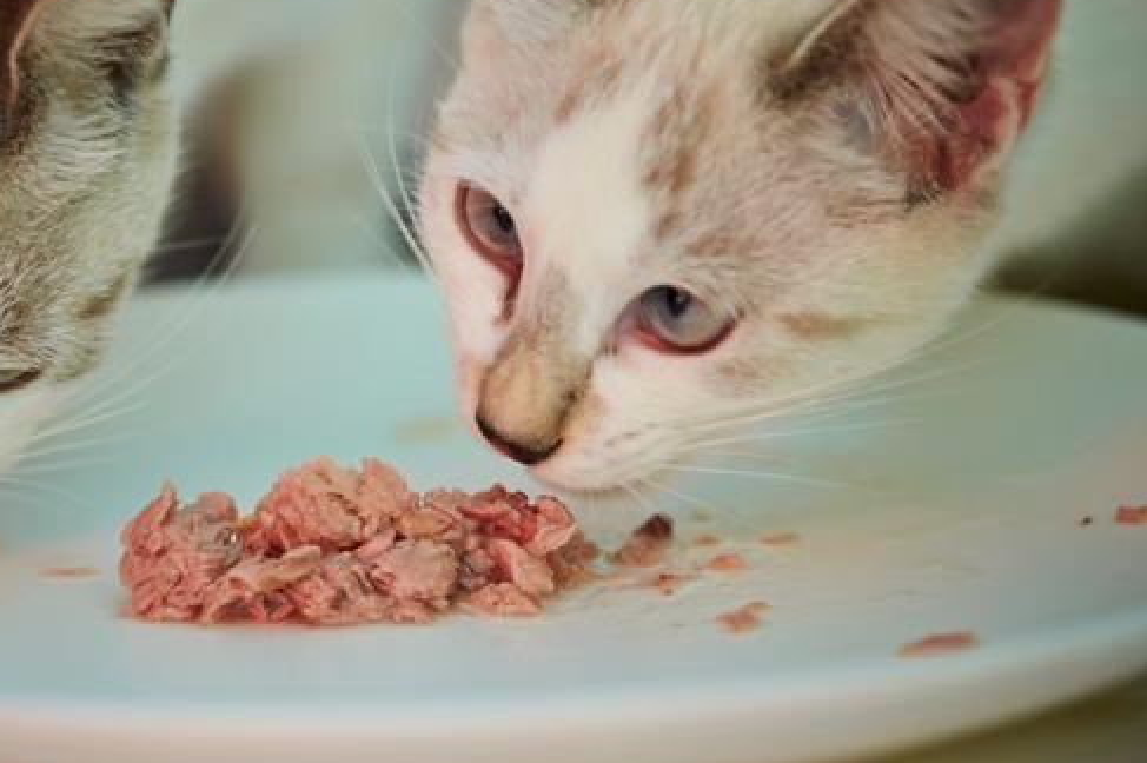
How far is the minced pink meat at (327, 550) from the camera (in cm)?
33.6
